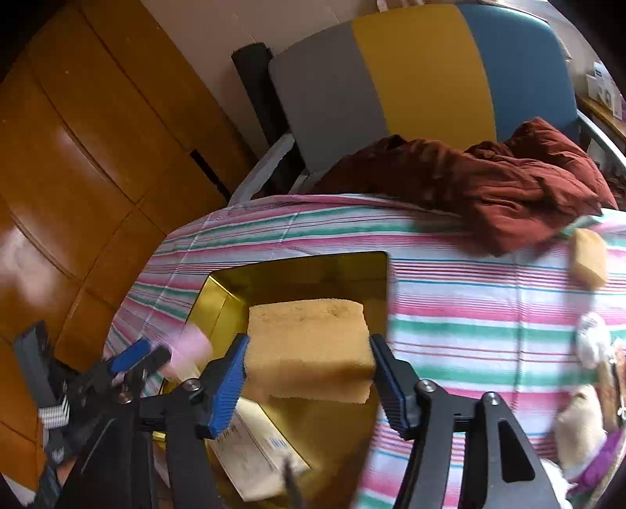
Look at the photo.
- How far from the padded headboard seen at (411, 78) is the sponge seen at (309, 344)?
- I'd say 81.8 centimetres.
- Measure the straight-line distance from the surface at (379, 258) to the surface at (385, 161).
- Just about 23.5 centimetres.
- Where along the depth axis is the padded headboard seen at (411, 78), counting from the camera?
- Roughly 51.1 centimetres from the viewpoint.
